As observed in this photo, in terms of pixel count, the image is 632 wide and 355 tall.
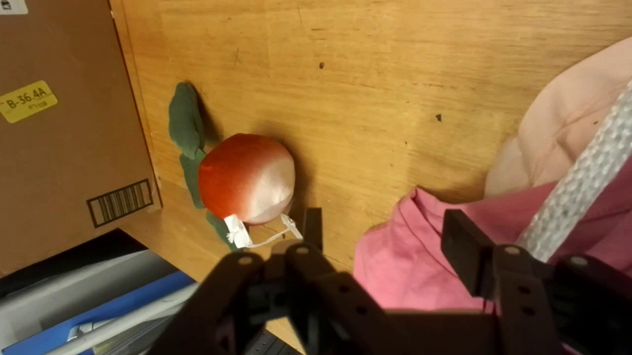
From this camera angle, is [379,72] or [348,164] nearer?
[379,72]

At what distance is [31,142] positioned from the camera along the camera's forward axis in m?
0.37

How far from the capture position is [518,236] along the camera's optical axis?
0.547ft

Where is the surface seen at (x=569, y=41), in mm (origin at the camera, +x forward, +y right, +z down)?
(170, 118, -65)

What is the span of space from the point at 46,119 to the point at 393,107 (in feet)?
1.18

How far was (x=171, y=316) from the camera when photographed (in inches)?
44.52

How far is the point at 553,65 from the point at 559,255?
9.2cm

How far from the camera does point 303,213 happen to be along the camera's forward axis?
327mm

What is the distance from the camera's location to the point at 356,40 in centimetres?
23.7

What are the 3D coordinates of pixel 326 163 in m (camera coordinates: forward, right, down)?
(0.289, 0.007, -0.013)

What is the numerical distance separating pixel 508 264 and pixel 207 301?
9.3cm

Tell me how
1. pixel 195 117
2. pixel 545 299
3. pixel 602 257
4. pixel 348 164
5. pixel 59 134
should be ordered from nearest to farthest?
pixel 545 299
pixel 602 257
pixel 348 164
pixel 195 117
pixel 59 134

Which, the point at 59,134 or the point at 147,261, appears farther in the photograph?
the point at 147,261

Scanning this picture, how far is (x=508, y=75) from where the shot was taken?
19.0cm

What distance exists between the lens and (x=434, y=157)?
0.23 metres

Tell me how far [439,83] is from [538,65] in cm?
5.1

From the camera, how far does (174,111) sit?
0.37 meters

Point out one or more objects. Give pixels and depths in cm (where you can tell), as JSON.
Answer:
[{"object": "red-and-white plush", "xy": [247, 178], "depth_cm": 26.4}, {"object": "large cardboard box", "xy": [74, 143], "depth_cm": 40.0}, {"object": "peach cloth", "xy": [553, 133], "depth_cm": 16.2}, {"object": "white rope", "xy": [585, 179]}]
